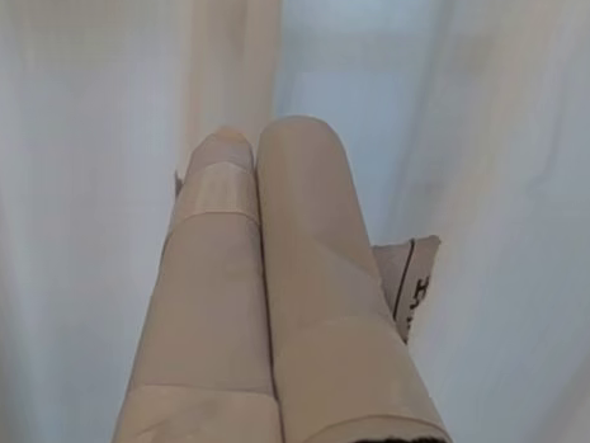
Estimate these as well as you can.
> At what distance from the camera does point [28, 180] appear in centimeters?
52.2
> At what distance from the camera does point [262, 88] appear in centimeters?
48.8
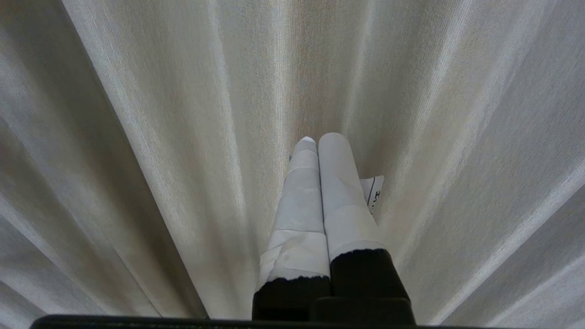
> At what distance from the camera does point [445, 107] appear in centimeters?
22.6
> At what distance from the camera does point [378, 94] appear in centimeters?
22.3
